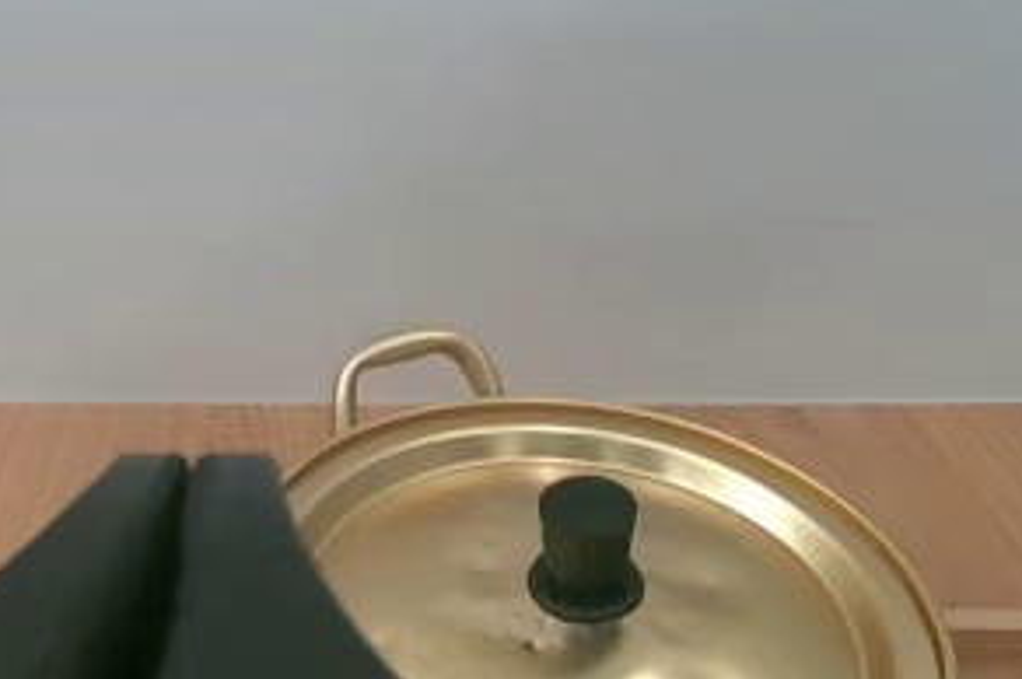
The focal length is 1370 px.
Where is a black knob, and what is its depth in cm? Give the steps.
Pixel: (582, 579)
Edges: (586, 477), (586, 621)
Size in pixels = 621 - 477 = 144 px
Physical size ≈ 3.3 cm
Distance from the camera = focal length × physical size / size in pixels = 1370 × 3.3 / 144 = 31.4 cm
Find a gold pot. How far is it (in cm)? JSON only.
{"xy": [691, 649], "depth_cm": 30.8}
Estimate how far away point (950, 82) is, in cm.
48.7
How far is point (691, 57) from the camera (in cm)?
48.2
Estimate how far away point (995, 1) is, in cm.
47.4
